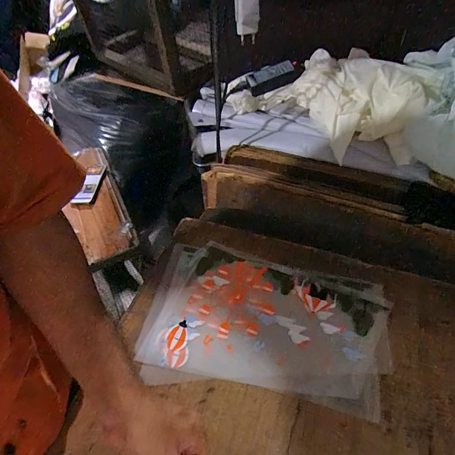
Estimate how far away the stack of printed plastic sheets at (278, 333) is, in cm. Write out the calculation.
Opposite edges: (143, 322), (392, 364)
Actual size ≈ 40.3 cm
Size in the image = sqrt((392 - 143)^2 + (364 - 322)^2) = 253 px
Focal length ≈ 320 px
Distance from the camera = focal length * actual size / size in the image = 320 * 40.3 / 253 = 51.0 cm
